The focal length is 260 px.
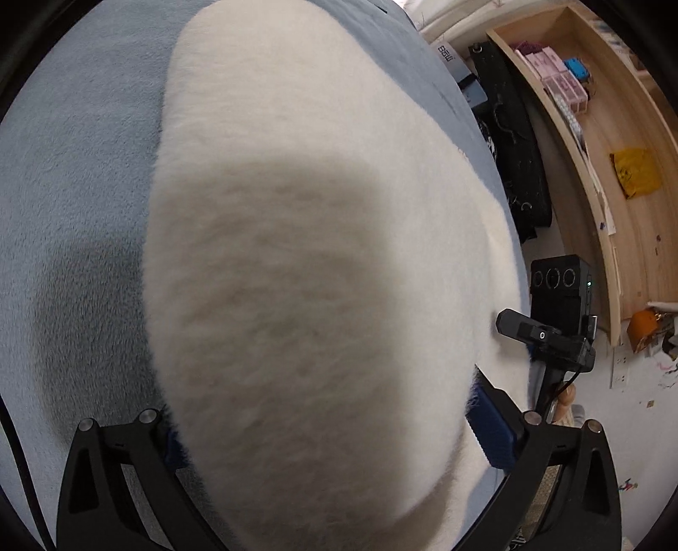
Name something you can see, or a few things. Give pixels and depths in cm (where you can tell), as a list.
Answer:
- pale blue fleece blanket [72, 178]
- long black case [513, 140]: 61.8 cm
- wooden shelf [602, 140]

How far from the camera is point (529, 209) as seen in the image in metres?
0.66

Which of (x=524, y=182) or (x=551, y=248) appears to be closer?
(x=524, y=182)

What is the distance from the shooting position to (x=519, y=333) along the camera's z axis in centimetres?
13.7

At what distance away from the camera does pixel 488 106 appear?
648mm

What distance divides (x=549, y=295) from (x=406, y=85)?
12.40 inches

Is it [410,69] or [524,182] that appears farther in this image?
[524,182]

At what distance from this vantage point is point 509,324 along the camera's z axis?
0.14 meters

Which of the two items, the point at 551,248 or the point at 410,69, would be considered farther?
the point at 551,248

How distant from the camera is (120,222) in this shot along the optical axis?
7.2cm

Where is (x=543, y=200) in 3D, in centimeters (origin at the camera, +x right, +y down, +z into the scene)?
(68.1, -28.7, 63.0)

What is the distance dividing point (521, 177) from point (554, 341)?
2.650 feet

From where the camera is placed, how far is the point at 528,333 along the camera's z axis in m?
0.13

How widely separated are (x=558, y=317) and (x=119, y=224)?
13.95 inches

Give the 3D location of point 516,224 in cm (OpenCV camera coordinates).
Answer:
(64.2, -22.5, 75.5)

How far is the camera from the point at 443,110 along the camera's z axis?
0.32 meters

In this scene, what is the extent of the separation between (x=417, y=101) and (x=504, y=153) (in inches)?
25.96

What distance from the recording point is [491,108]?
62.9 cm
